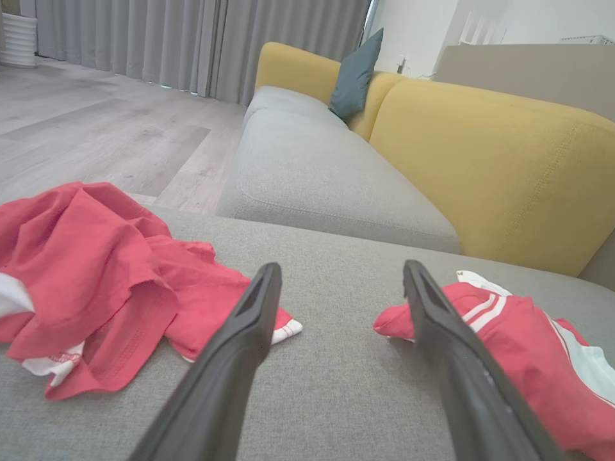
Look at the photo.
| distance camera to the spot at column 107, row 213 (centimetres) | 25 |
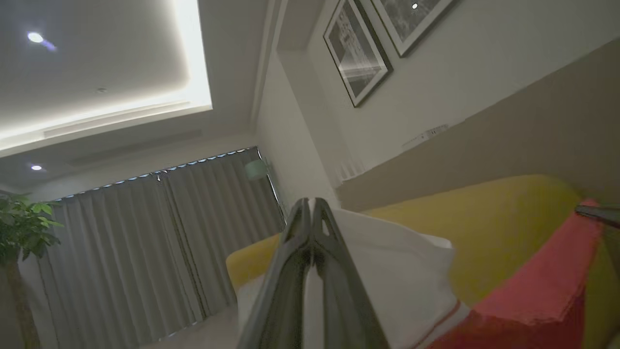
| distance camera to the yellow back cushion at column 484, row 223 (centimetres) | 53 |
